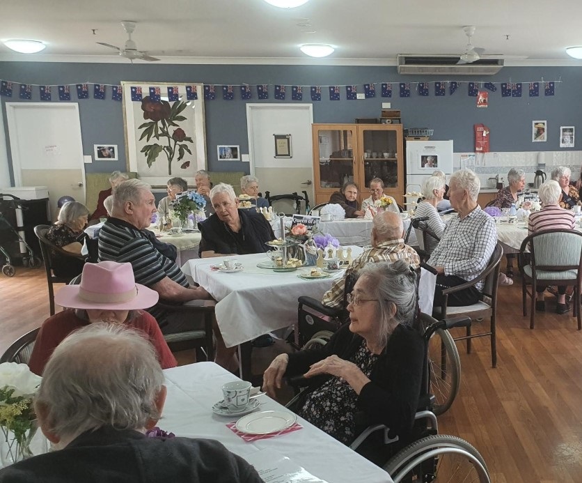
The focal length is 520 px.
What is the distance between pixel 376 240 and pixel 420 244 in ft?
7.55

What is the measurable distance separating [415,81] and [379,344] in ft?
26.1

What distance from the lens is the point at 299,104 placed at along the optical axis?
8797mm

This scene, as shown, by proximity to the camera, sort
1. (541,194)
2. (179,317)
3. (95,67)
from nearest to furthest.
(179,317) → (541,194) → (95,67)

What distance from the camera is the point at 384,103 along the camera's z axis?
895cm

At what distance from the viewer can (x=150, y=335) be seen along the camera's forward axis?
2.16 m

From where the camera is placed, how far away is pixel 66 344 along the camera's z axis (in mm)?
1002

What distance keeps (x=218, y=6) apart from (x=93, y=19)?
160cm

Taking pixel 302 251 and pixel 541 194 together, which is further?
pixel 541 194

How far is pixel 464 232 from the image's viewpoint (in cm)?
359

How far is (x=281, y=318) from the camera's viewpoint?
311 cm

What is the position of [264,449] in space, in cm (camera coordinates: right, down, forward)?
(-6, 51, 129)

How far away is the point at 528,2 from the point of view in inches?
219

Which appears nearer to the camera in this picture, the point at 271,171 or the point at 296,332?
the point at 296,332

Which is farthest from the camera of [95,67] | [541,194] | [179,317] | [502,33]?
[95,67]

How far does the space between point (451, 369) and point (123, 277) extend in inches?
69.7

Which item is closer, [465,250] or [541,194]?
[465,250]

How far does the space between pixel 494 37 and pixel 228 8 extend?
3.88 m

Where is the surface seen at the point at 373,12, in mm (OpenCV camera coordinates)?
(924, -2565, 5867)

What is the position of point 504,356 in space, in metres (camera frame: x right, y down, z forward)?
(1.53, 0.82, 3.75)

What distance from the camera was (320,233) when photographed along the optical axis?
3.78m

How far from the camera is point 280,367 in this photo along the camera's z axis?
2043mm

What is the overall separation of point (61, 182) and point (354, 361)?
778 centimetres
